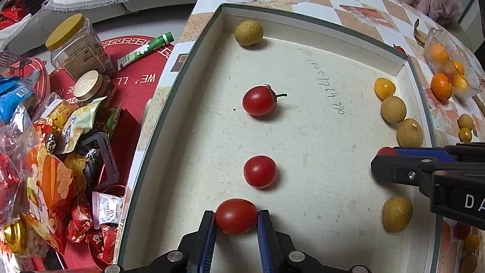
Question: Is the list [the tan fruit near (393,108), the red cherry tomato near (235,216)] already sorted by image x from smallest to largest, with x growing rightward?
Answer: No.

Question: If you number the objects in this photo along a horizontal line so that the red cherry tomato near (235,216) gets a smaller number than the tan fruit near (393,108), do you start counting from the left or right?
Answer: Left.

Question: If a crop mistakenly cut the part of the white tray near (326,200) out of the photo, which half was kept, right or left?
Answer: Left.

